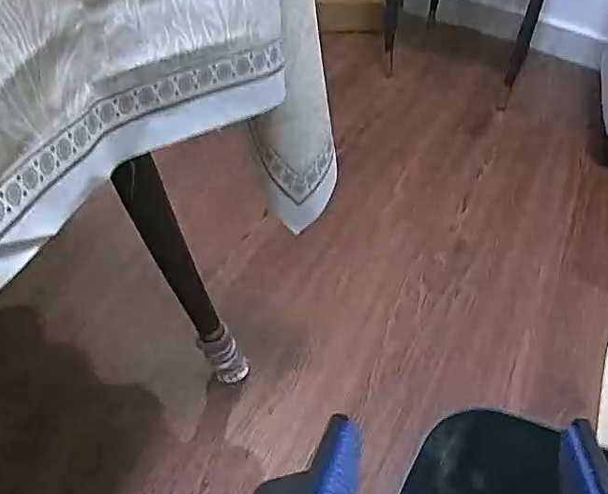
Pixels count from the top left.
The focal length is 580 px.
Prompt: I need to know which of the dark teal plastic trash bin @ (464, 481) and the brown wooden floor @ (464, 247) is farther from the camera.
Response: brown wooden floor

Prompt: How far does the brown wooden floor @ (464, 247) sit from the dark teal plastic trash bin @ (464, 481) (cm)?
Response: 53.1

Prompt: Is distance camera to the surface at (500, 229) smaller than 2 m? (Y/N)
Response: Y.

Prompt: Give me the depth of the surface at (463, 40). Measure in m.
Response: 1.588

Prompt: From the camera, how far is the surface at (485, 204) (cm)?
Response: 103.2

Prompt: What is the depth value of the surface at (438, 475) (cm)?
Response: 47.4

